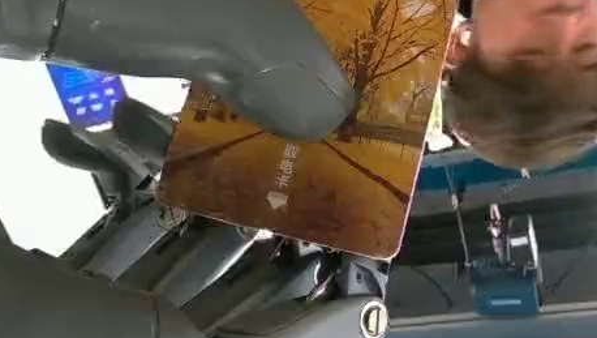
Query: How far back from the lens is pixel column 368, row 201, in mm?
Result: 124
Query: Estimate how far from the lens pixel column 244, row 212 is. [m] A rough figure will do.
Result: 0.13
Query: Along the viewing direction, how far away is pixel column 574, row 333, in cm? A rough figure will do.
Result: 233
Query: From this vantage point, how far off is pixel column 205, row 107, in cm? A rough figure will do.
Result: 13
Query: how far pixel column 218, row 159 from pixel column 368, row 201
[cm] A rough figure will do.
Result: 4
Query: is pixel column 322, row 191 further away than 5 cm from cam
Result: yes
